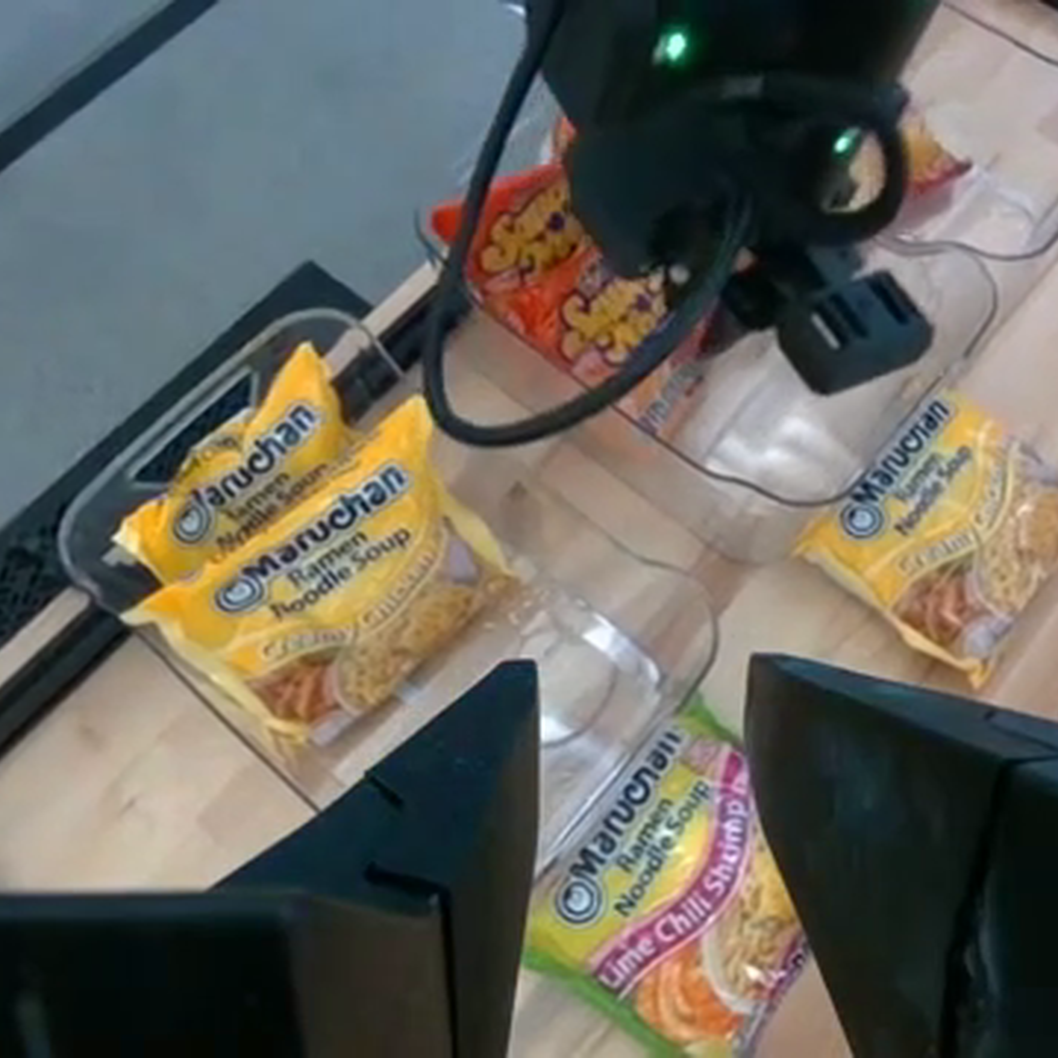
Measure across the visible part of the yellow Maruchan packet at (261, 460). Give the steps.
Actual span ≈ 11.4 cm
Endpoints: (150, 569), (334, 391)
Apparent span = sqrt((334 - 150)^2 + (569 - 391)^2) = 256 px
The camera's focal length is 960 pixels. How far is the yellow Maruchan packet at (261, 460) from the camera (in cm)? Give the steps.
Distance from the camera = focal length * actual span / apparent span = 960 * 11.4 / 256 = 42.8 cm
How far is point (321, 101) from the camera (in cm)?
173.2
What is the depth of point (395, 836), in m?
0.065
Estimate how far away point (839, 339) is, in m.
0.348
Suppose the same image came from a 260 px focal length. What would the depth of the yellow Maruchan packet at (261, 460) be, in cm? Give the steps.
Distance from the camera = focal length * actual span / apparent span = 260 * 11.4 / 256 = 11.6 cm
